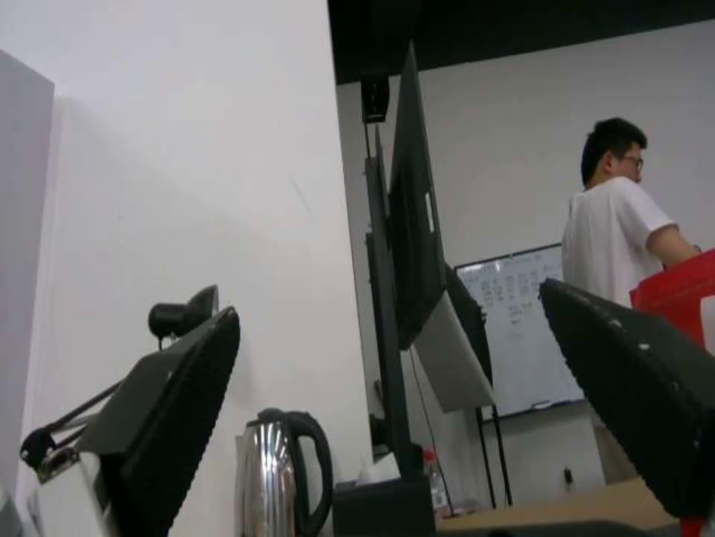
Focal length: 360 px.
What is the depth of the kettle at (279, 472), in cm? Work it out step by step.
Physical span ≈ 21.2 cm
Edge pixels: (237, 472), (331, 472)
Apparent span = 331 − 237 = 94 px
Distance from the camera = focal length × physical span / apparent span = 360 × 21.2 / 94 = 81.2 cm
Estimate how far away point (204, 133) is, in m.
1.107
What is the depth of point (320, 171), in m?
1.070
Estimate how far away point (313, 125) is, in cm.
109.6
